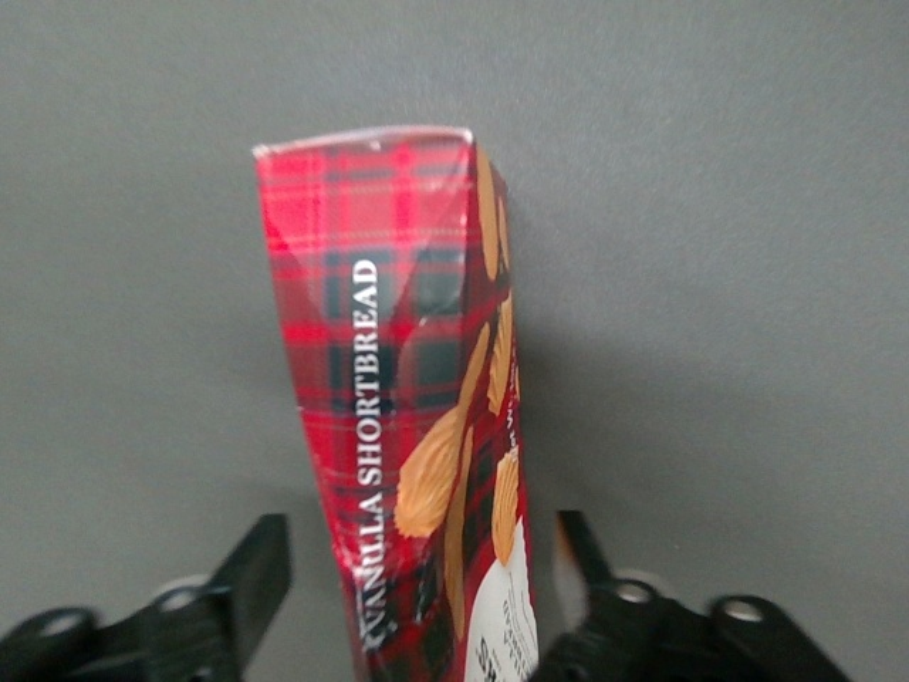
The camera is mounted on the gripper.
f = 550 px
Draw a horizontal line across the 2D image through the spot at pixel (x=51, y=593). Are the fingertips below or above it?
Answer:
Above.
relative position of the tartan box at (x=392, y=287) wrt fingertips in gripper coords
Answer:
Left: 0 millimeters / up: 73 millimeters / back: 51 millimeters.
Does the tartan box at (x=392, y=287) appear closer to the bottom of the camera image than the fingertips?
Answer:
No.
